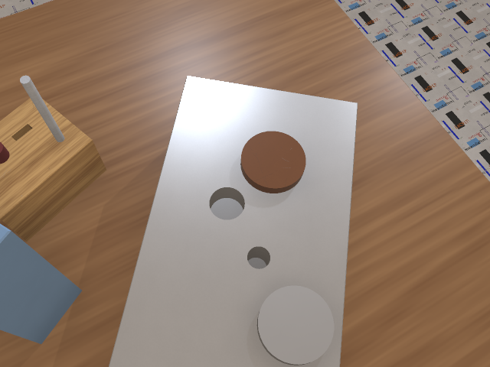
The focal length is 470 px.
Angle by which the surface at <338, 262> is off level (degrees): 0 degrees
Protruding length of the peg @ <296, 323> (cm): 0.7 cm
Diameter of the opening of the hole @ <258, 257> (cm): 1.4 cm
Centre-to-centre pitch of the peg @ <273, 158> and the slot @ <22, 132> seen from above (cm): 18.0 cm
